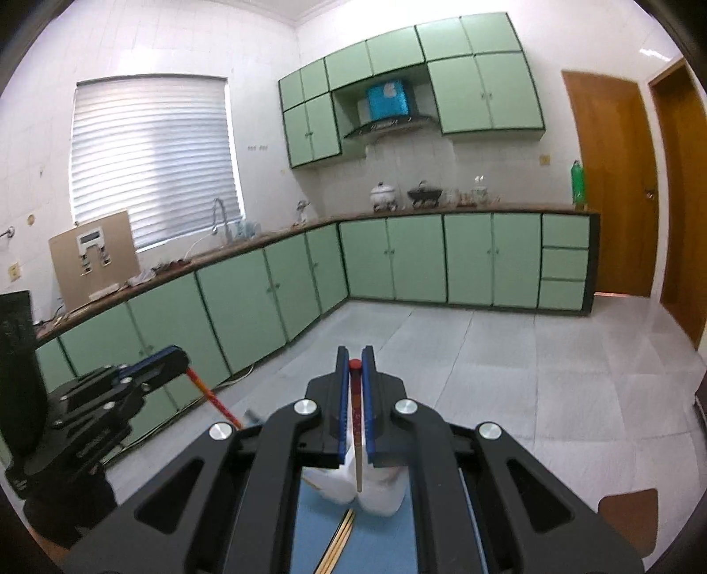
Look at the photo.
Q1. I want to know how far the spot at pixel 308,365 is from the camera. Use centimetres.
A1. 164.5 centimetres

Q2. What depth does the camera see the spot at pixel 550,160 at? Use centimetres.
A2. 160.7 centimetres

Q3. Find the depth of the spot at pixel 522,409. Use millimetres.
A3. 972 millimetres

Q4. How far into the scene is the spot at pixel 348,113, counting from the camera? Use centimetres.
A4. 218.4 centimetres

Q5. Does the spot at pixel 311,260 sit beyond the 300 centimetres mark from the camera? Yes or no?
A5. no

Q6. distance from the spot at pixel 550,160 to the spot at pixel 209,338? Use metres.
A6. 2.800 metres

